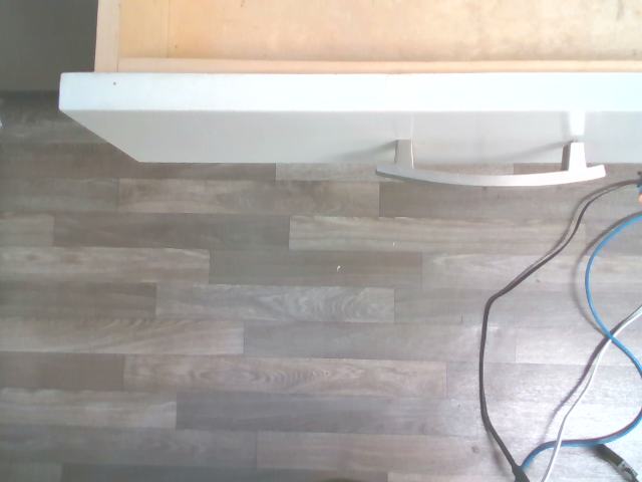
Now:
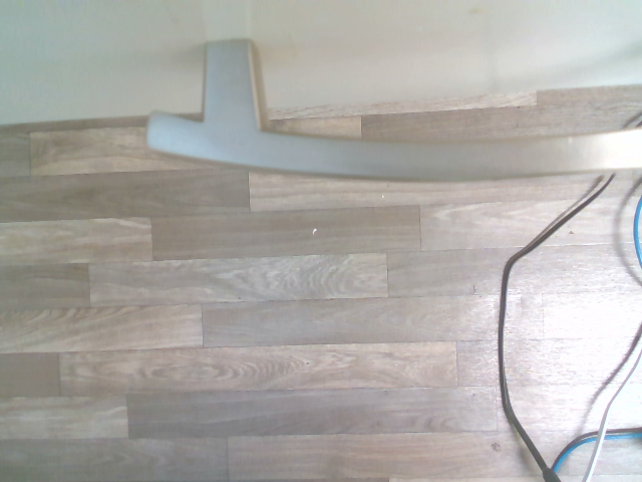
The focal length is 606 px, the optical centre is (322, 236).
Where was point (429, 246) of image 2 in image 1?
[428, 284]
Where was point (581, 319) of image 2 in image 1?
[544, 349]
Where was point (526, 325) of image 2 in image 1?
[501, 352]
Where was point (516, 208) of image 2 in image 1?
[496, 259]
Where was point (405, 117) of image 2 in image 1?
[413, 185]
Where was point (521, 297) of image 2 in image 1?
[498, 329]
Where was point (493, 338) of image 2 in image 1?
[475, 361]
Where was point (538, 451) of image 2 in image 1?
[509, 453]
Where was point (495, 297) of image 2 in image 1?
[478, 328]
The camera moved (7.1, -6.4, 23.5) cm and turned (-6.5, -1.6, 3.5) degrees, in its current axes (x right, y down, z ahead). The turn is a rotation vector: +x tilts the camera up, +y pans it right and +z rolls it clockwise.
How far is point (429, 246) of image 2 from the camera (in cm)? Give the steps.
Match in image 1: (428, 284)
Lens distortion: small
With the camera's turn undone = (428, 284) rotated by (6.5, 1.6, -3.5) degrees = (446, 208)
Shift in y = 208 - 246 = -38 px
Pixels from centre = 208 - 236 = -28 px
Depth = (focal length * move down - pixels from centre * move ahead) / shift = (606 * (-6.4) - (-28) * 23.5) / (-38) = (-3878.4 - (-658)) / (-38) = -3220.4 / (-38) = 84.7 cm
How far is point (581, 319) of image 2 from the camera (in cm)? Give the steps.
Match in image 1: (544, 349)
Lens distortion: small
With the camera's turn undone = (544, 349) rotated by (6.5, 1.6, -3.5) degrees = (565, 266)
Shift in y = 266 - 319 = -53 px
Pixels from centre = 266 - 236 = 30 px
Depth = (focal length * move down - pixels from centre * move ahead) / shift = (606 * (-6.4) - 30 * 23.5) / (-53) = (-3878.4 - 705) / (-53) = -4583.4 / (-53) = 86.5 cm
